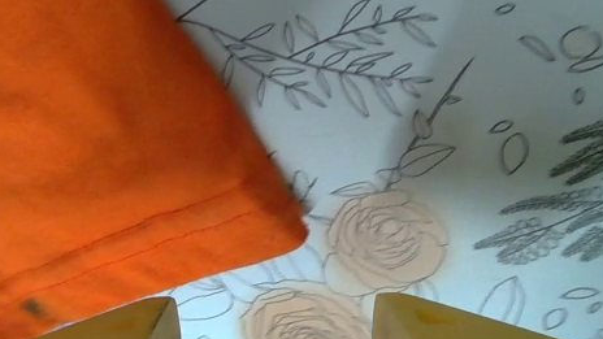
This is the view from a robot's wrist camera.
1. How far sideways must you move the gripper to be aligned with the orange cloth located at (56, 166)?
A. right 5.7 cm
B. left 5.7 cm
B. left 5.7 cm
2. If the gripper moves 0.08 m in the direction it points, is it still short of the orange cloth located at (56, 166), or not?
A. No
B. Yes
A. No
